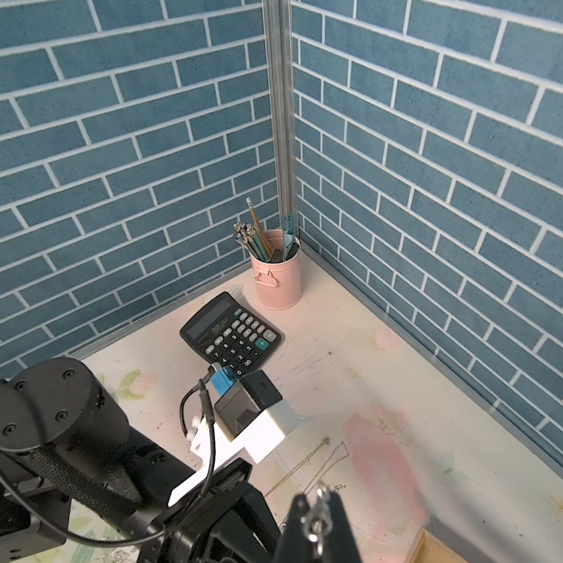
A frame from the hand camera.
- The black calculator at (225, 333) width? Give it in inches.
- About 5.8 in across.
